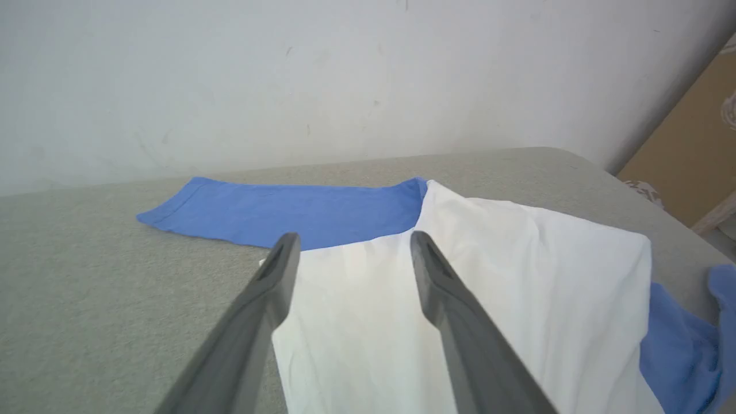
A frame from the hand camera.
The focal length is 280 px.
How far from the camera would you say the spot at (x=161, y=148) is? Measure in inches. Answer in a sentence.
From where the picture was taken, the spot at (x=161, y=148) is about 18.4 in away.
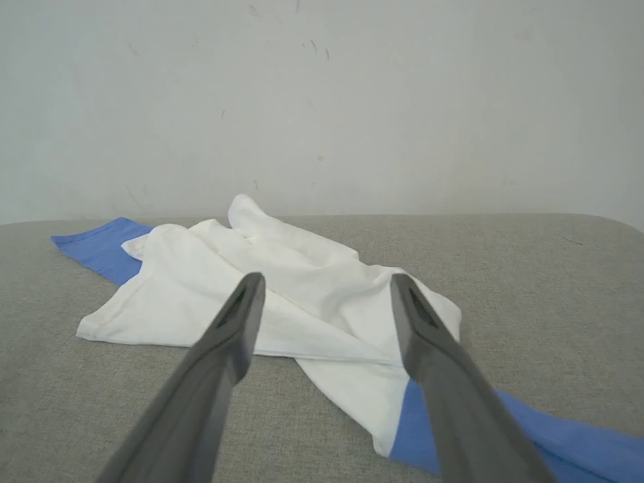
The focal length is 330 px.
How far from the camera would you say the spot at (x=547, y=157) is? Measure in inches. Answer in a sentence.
From where the picture was taken, the spot at (x=547, y=157) is about 20.3 in away.
